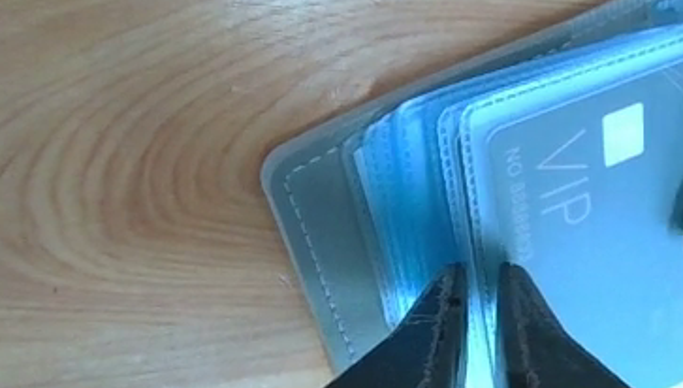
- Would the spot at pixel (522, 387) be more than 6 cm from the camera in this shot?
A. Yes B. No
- A.
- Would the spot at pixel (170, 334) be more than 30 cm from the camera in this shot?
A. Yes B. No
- B.
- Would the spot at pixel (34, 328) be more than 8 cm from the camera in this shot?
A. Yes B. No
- A.
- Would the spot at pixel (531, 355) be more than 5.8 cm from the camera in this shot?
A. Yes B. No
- A.
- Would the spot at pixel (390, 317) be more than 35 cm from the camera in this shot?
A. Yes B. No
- B.
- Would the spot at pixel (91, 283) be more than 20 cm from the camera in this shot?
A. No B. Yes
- A.
